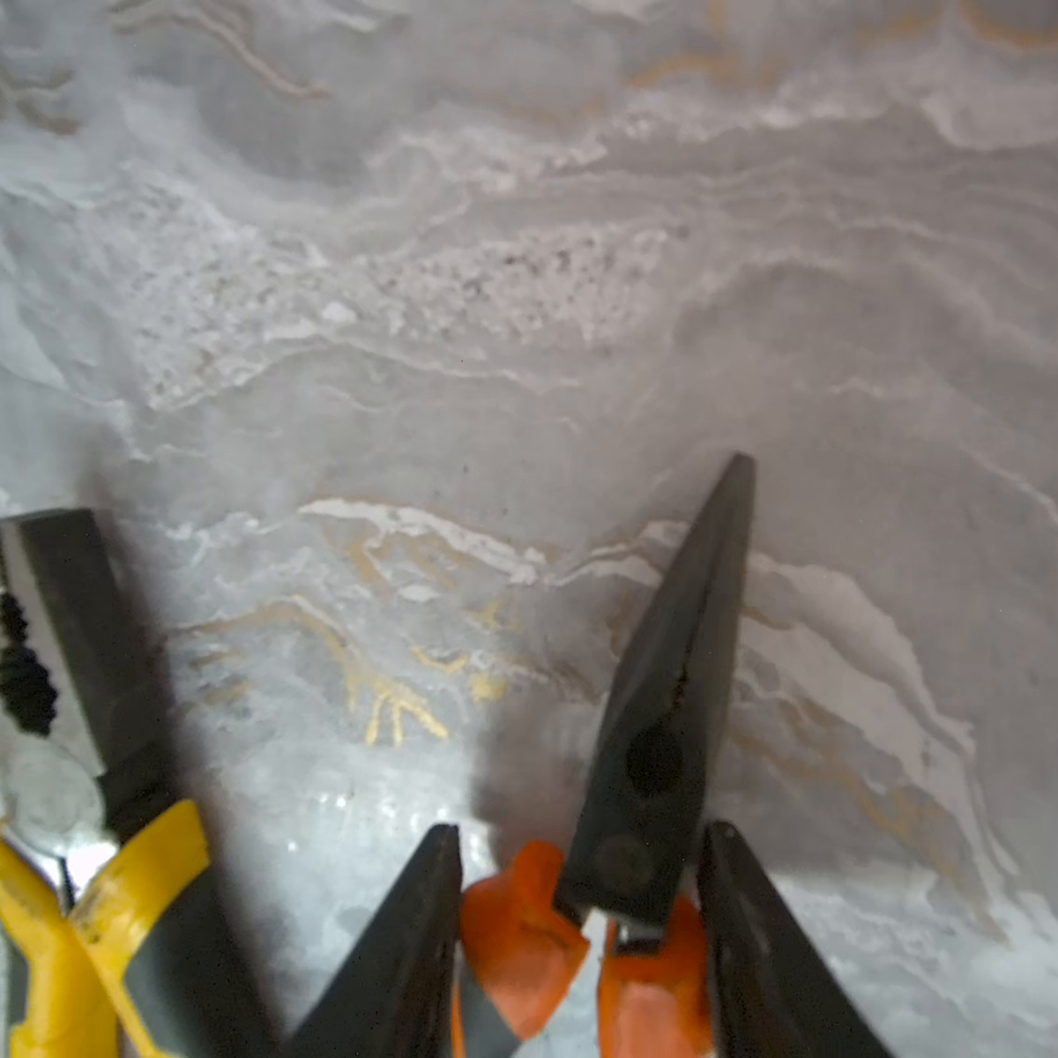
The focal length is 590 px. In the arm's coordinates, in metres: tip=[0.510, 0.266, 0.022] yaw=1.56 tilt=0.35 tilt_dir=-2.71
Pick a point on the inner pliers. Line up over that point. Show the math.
Inner pliers: pixel (122, 945)
Going straight down, the gripper lands at: (591, 860)
Offset right in the image: about -0.077 m
Offset up in the image: about -0.016 m
Image right, in the arm's axes = (cos(yaw), sin(yaw)) = (cos(1.56), sin(1.56)) = (0.011, 1.000)
Image up, in the arm's axes = (-sin(yaw), cos(yaw)) = (-1.000, 0.011)
Move = offset right * image right + offset up * image up = -0.077 * (0.011, 1.000) + (-0.016) * (-1.000, 0.011) = (0.015, -0.077) m
Target = tip + move = (0.510, 0.266) + (0.015, -0.077) = (0.525, 0.189) m
Length of the move = sqrt(0.015^2 + (-0.077)^2) = 0.078 m
Lined up before the move (within 0.02 m)? 0.078 >= 0.02, so no
